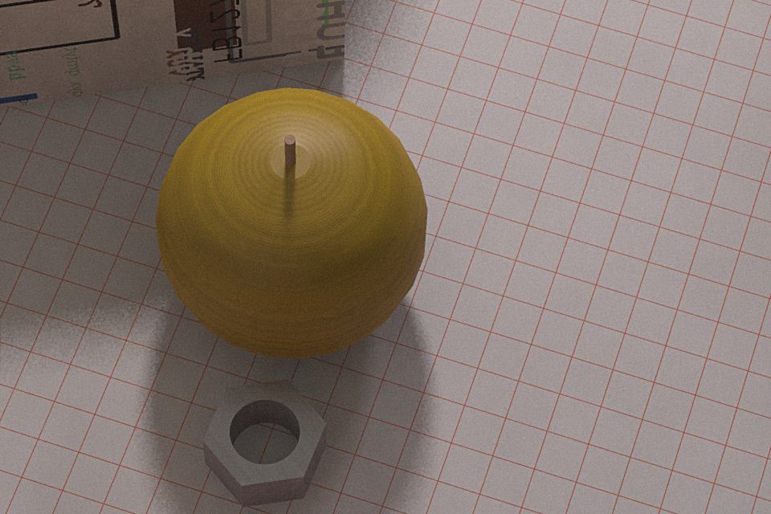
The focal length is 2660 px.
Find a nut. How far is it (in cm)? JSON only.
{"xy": [258, 410], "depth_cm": 63.9}
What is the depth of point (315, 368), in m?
0.653
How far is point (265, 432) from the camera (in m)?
0.645
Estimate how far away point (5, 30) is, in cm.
65.3
